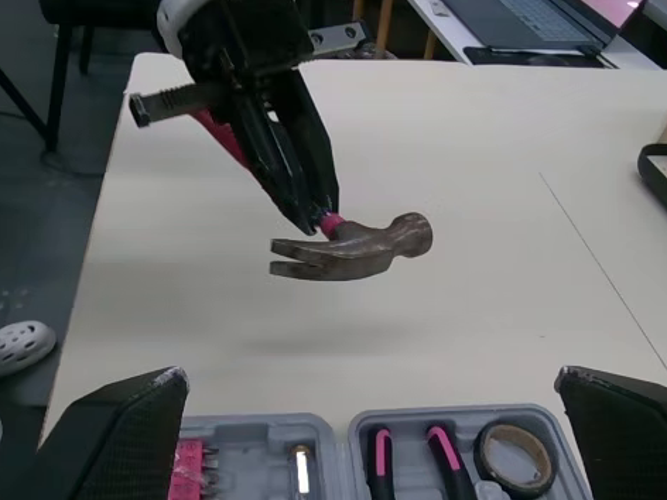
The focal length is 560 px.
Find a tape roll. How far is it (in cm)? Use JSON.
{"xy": [522, 489], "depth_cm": 28.2}
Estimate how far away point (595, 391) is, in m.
0.090
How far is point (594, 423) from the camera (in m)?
0.091
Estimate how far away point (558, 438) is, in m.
0.301
